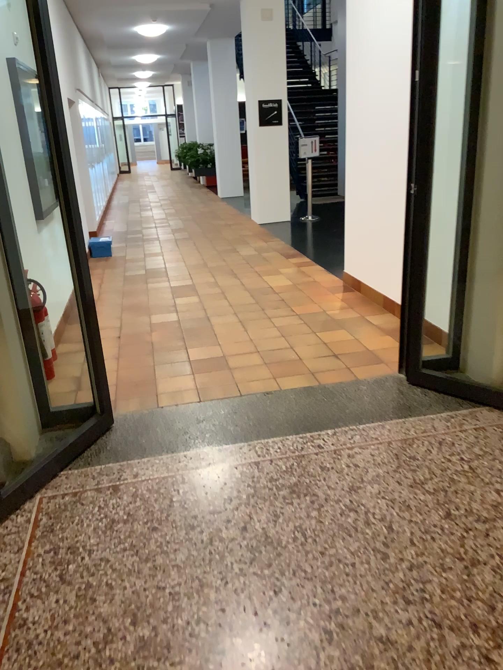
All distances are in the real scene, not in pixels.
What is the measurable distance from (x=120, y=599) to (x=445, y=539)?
1214 millimetres

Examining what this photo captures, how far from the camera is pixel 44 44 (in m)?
2.44

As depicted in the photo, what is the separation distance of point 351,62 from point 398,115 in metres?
0.95

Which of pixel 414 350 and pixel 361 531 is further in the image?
pixel 414 350

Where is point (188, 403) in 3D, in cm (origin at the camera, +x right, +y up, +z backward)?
(-37, -45, -331)

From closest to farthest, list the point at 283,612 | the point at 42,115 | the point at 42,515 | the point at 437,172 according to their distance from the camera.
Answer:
the point at 283,612 < the point at 42,515 < the point at 42,115 < the point at 437,172

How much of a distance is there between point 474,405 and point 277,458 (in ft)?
3.93

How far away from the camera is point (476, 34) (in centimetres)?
296

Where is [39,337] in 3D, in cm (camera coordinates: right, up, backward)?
(-114, -5, -302)

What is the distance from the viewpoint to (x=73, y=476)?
8.69 feet

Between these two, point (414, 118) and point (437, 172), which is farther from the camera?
point (437, 172)

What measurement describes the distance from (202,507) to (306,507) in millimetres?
444

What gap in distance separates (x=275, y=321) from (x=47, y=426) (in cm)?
209

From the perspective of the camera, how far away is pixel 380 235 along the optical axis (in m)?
4.75

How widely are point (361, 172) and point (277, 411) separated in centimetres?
256

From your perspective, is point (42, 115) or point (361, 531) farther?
point (42, 115)

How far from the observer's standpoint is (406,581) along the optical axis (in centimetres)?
194

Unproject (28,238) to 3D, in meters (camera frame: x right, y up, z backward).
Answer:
(-1.62, 0.65, -4.07)

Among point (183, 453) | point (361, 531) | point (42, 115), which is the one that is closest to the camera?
point (361, 531)

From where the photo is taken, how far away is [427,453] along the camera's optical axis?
2.68 meters

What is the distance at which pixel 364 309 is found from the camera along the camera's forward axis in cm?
478

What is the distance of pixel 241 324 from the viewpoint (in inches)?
180

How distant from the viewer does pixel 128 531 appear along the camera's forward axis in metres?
2.25
